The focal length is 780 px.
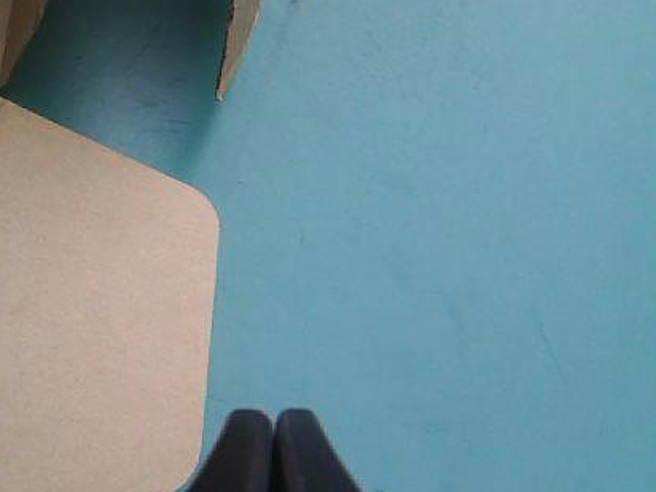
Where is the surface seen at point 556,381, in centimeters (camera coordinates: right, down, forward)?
(9.9, 5.9, 35.4)

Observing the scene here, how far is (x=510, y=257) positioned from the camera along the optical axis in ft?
1.21

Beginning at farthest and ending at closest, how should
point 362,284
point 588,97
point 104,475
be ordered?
point 588,97, point 362,284, point 104,475

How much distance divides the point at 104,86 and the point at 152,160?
0.126 ft

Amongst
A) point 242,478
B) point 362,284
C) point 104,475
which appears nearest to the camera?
point 242,478

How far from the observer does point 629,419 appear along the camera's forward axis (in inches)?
14.16

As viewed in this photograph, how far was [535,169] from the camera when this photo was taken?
39.0cm

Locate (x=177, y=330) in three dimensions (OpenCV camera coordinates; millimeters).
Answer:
(-59, 33, 304)

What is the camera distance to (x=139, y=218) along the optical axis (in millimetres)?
314

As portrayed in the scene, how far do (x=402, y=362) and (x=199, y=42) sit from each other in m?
0.17

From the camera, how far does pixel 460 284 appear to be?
355mm

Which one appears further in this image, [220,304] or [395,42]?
[395,42]

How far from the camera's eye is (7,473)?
266mm

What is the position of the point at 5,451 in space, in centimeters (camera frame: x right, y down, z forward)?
(-11.3, 7.2, 26.9)

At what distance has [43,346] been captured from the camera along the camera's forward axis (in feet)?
0.93

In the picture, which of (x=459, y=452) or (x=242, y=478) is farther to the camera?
(x=459, y=452)

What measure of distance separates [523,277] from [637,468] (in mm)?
94

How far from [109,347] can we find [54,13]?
148 mm

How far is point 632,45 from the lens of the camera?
0.44 meters

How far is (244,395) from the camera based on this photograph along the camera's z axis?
0.998 feet

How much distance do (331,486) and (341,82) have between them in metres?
0.30

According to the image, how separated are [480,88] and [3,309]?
24.6cm

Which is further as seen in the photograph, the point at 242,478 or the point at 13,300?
the point at 13,300
